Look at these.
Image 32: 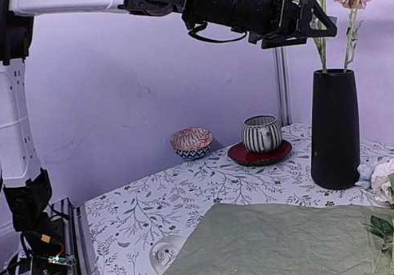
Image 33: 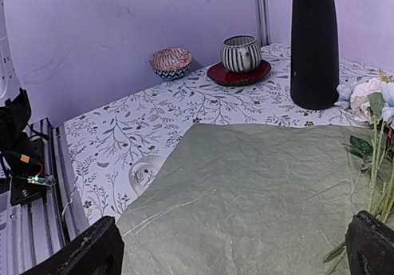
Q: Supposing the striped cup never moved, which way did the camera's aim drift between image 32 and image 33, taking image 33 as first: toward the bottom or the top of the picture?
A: The top.
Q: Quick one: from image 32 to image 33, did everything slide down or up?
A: Up.
